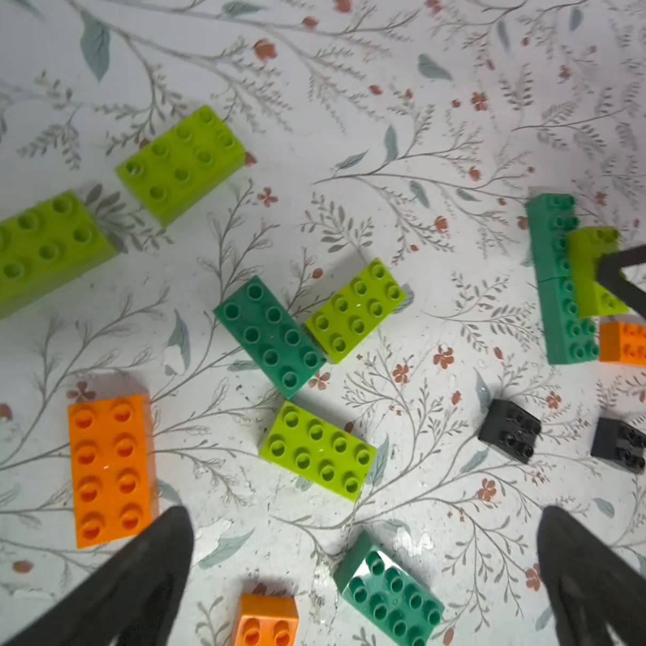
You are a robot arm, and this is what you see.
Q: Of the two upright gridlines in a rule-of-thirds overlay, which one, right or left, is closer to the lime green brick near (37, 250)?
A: Left.
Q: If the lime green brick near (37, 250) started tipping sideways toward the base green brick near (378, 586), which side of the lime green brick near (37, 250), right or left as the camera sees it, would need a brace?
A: Right.
